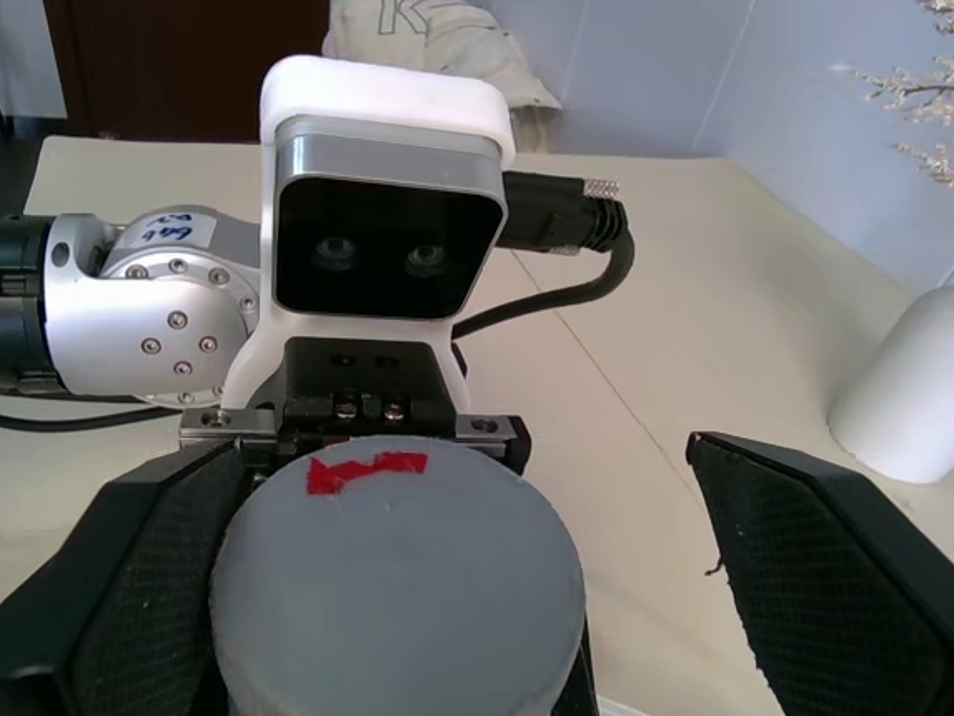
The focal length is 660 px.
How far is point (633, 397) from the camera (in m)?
0.451
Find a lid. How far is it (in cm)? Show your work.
Pixel: (397, 575)
Opposite edges: (212, 617), (585, 617)
Span in the image = 585 - 212 = 373 px
True span ≈ 4.4 cm
Depth = focal length * true span / span in the image = 660 * 4.4 / 373 = 7.8 cm
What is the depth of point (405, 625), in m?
0.073
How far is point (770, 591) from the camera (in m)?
0.082
